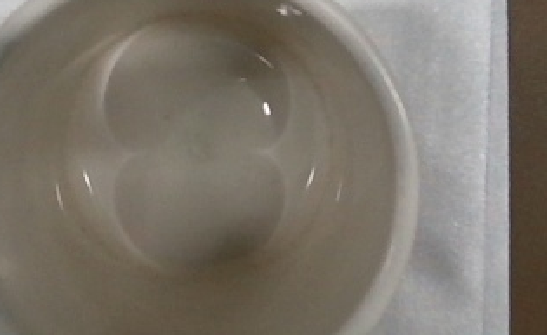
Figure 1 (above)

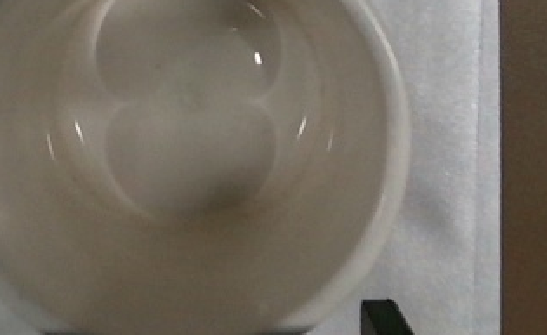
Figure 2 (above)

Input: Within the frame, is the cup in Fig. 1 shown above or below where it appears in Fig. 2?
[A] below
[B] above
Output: [A]
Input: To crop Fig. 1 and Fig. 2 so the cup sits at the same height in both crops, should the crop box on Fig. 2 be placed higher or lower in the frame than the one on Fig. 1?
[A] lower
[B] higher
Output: [B]
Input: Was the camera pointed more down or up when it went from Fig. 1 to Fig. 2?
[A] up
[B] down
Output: [B]
